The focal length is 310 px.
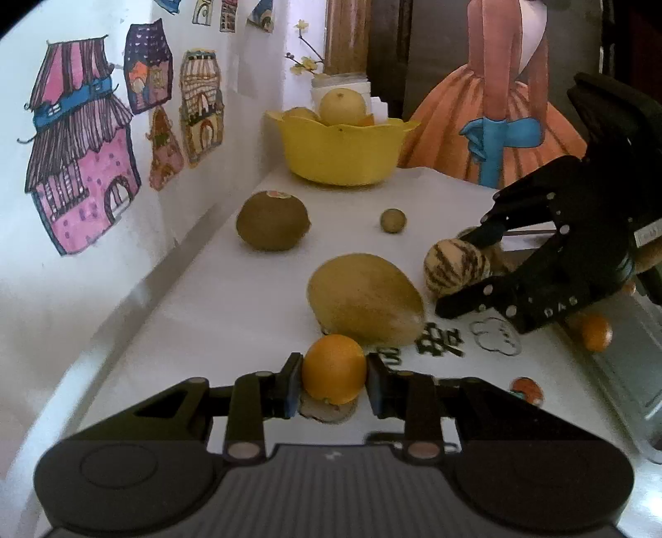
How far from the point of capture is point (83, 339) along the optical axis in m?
0.12

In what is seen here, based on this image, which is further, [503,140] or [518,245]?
[503,140]

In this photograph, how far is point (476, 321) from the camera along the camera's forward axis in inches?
8.52

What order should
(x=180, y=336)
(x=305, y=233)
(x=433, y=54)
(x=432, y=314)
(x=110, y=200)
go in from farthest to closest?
(x=433, y=54)
(x=305, y=233)
(x=432, y=314)
(x=180, y=336)
(x=110, y=200)

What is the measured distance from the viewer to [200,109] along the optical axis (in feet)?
0.70

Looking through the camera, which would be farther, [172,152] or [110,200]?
[172,152]

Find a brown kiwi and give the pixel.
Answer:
(272, 221)

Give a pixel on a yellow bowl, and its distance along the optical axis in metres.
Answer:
[343,152], 0.357 metres

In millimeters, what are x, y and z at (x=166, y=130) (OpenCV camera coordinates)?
(-118, -112, 174)

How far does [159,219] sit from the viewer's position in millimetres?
185

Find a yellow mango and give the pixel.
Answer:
(364, 299)

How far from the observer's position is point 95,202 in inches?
4.83

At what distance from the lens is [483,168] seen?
724 mm

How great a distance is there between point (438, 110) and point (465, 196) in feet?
1.19

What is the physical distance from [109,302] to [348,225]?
0.25 m

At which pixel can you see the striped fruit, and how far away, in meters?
[455, 265], 0.201 meters

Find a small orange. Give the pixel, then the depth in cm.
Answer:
(333, 368), 13.6 cm

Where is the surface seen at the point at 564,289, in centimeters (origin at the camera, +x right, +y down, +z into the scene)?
(11.8, 0.1, 12.4)

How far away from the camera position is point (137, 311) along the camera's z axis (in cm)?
18.1

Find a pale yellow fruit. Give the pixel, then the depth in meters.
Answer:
(343, 105), 0.304 meters

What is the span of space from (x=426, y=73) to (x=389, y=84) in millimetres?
101

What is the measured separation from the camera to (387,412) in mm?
107

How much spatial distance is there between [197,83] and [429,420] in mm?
276
